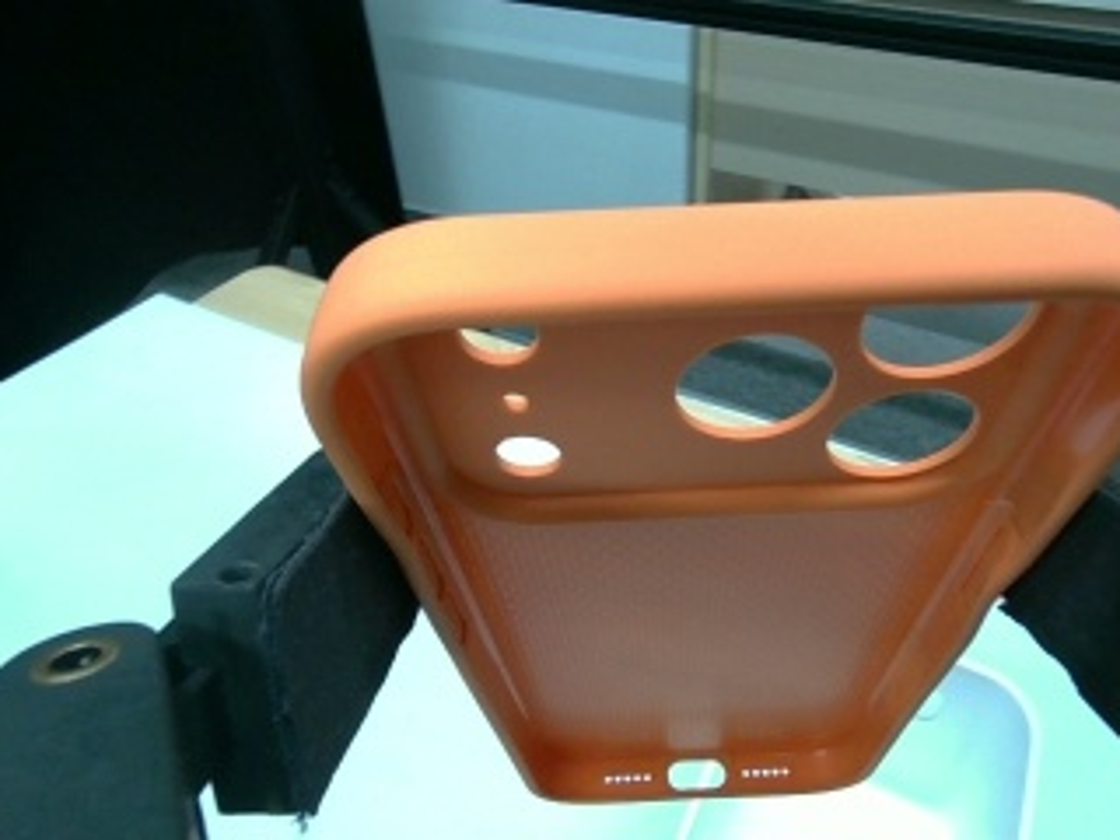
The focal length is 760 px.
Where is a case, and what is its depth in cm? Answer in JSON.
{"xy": [743, 579], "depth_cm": 9.5}
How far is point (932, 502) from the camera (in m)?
0.084
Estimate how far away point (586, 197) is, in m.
1.627
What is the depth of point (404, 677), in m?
0.371
